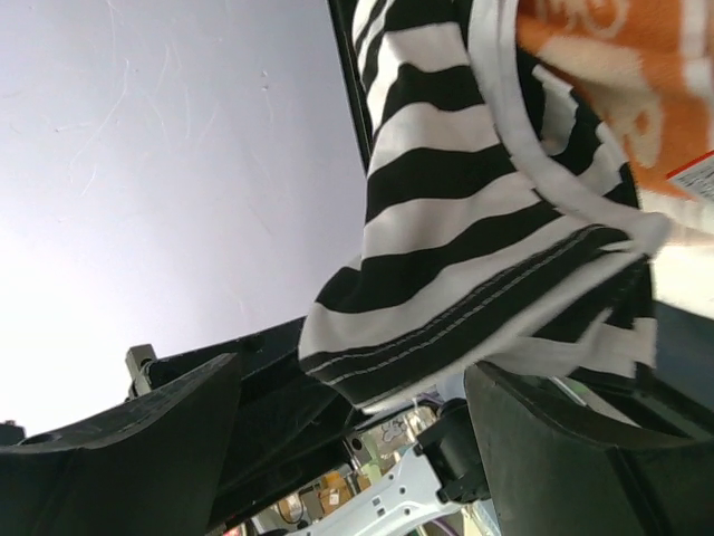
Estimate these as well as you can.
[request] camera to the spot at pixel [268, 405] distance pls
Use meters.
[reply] 0.172
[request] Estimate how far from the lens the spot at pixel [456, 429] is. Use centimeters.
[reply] 42.0
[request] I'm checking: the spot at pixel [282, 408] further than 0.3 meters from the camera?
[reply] No
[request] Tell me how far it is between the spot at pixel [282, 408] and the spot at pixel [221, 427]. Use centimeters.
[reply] 5.9
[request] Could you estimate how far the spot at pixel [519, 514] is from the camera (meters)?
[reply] 0.092
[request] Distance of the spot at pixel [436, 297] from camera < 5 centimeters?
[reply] No
